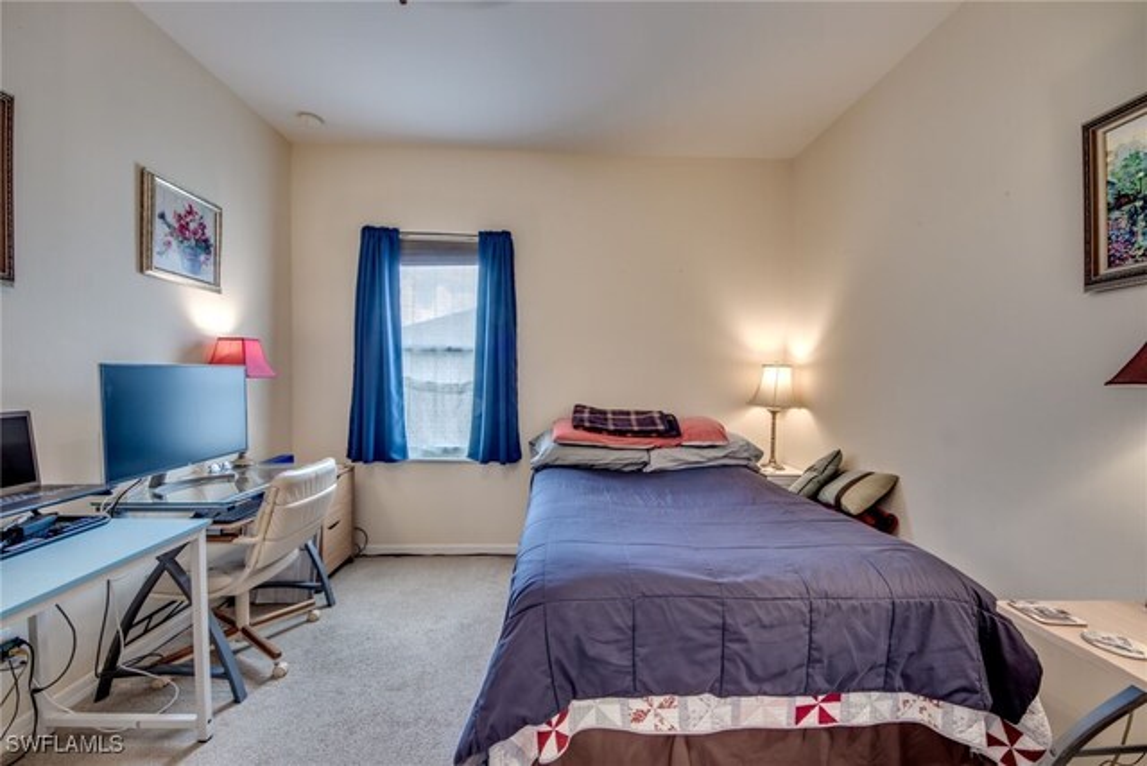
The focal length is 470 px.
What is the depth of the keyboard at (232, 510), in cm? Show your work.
Endpoints: (193, 516), (264, 495)
Real span ≈ 28.8 cm
Apparent span = sqrt((264 - 193)^2 + (516 - 495)^2) = 74 px
Depth = focal length * real span / apparent span = 470 * 28.8 / 74 = 182.9 cm
